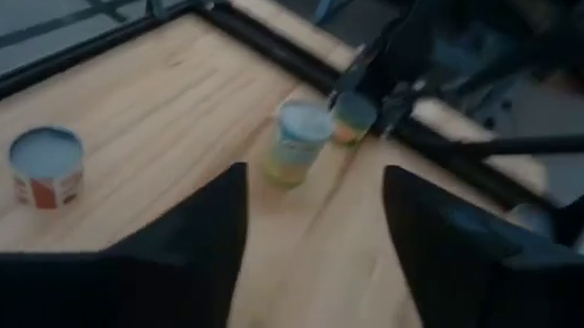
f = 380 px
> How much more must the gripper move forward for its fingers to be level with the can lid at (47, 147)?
approximately 23.3 cm
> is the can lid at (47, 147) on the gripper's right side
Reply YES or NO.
NO
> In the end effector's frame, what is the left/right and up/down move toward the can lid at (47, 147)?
left: 24.2 cm, down: 9.2 cm
